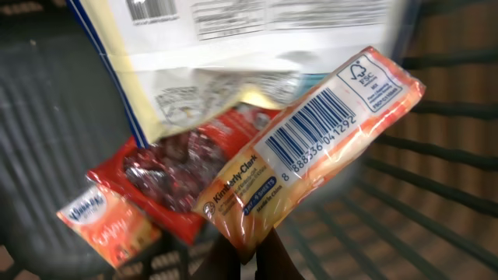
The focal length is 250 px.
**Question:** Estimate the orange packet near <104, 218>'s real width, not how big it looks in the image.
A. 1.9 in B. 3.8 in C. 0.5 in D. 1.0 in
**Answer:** A.

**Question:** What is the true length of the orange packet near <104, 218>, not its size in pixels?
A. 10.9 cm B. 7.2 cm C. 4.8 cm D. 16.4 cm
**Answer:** B.

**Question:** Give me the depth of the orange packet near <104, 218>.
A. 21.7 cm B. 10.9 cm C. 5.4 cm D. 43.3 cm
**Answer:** A.

